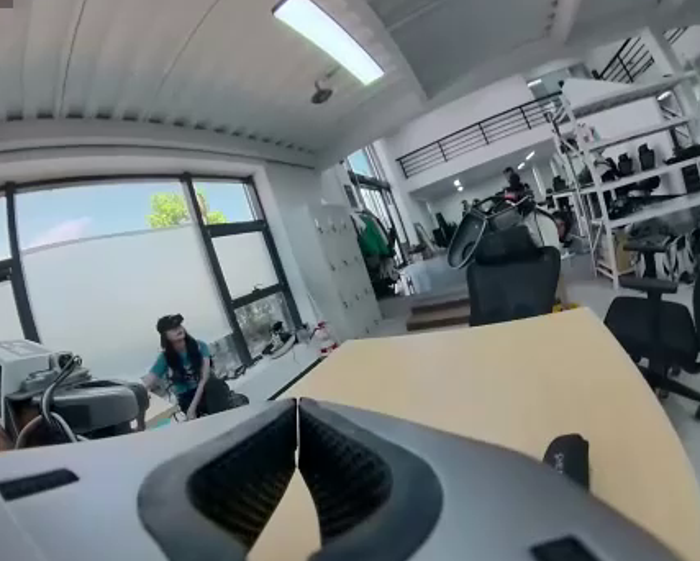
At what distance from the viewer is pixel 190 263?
2.141 metres

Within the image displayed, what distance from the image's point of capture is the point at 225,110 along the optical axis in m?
1.920

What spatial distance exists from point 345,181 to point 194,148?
3.085m

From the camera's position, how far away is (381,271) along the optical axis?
4.279 meters

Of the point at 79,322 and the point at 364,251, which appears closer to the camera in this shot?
the point at 79,322

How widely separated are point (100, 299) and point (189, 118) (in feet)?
6.008

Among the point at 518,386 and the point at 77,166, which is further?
the point at 77,166

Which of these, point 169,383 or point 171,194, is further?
point 171,194

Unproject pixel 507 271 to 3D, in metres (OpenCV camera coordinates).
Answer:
(0.837, -0.046, 1.259)

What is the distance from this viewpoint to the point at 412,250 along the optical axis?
547.9 cm

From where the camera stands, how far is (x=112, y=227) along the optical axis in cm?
152.4

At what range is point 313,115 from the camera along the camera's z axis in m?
2.655

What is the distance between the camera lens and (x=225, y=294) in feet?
7.760

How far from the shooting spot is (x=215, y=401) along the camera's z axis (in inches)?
56.25

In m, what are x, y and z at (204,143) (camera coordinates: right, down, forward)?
(-1.407, -1.397, 2.017)

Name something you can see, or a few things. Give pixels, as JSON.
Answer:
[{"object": "case", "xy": [569, 456]}, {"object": "windows", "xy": [122, 281]}]

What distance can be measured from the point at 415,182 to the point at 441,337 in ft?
17.005

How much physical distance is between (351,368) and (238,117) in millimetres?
2599
